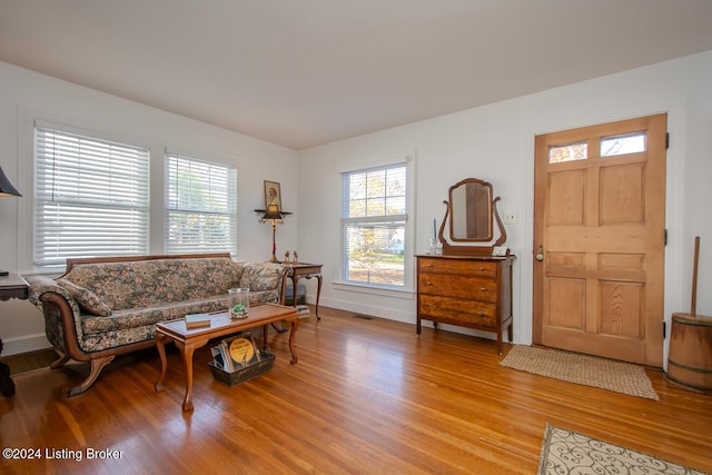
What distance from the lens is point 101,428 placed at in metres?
1.81

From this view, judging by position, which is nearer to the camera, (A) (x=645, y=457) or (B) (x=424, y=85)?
(A) (x=645, y=457)

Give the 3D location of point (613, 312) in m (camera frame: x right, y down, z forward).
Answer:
(2.31, 0.67, 2.87)

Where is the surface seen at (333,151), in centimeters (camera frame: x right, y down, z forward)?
(-36, -135, 502)

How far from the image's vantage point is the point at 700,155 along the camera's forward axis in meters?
2.54

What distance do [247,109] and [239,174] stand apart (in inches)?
44.7

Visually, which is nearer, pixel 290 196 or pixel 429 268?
pixel 429 268

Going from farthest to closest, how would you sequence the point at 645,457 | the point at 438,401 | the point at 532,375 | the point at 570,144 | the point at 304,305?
the point at 304,305 > the point at 570,144 > the point at 532,375 > the point at 438,401 > the point at 645,457

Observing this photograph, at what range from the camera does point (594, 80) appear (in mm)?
2955

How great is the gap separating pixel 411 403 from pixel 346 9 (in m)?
2.63

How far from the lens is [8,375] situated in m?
2.17

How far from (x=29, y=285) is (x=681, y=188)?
4.88 m

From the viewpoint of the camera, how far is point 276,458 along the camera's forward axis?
158 cm

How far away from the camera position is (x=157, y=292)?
10.7 feet

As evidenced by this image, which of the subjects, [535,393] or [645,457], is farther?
[535,393]

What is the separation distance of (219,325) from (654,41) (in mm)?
3846

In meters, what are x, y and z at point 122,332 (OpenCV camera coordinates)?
(-1.79, 0.73, 2.45)

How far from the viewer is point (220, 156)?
4.38 metres

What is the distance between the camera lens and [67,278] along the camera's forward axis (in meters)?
2.80

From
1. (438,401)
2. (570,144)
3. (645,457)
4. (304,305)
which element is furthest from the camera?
(304,305)

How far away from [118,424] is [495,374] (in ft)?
8.59

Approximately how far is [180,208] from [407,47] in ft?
10.4

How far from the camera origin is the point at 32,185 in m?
2.94
